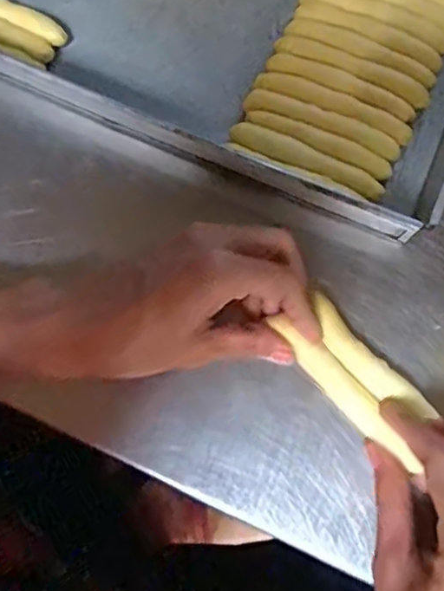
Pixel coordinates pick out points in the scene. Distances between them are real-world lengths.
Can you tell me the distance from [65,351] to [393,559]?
0.628 feet

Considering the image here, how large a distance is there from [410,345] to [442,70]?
183 mm

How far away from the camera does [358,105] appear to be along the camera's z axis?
0.39 meters

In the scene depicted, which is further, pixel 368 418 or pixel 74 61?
pixel 74 61

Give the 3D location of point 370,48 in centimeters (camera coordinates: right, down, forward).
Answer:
(10.0, -16.5, 38.4)

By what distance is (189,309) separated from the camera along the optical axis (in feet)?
1.06

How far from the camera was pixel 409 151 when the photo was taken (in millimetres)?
387

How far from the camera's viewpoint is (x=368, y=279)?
383mm

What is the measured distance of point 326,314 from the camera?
365 mm

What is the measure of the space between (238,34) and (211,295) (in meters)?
0.20

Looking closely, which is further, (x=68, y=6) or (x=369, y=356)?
(x=68, y=6)

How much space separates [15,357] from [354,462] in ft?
0.64

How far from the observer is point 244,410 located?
1.244 feet

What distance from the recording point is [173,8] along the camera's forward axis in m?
0.42

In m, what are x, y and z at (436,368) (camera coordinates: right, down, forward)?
(0.128, 0.041, 0.376)

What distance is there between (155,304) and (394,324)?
0.15 m

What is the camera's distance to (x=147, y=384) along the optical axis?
15.37 inches

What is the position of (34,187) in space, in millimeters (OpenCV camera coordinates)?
(-124, -73, 408)

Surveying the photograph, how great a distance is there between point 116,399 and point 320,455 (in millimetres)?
125

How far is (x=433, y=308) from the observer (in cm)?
37.9
